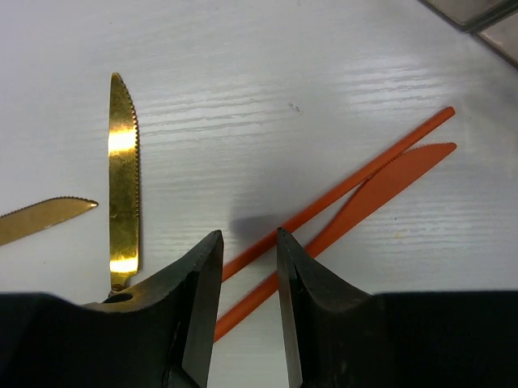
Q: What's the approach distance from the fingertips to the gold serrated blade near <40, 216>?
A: ~24 mm
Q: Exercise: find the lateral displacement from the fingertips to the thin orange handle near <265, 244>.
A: 7 mm right
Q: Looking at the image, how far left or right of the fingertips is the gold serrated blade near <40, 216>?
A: 117 mm left
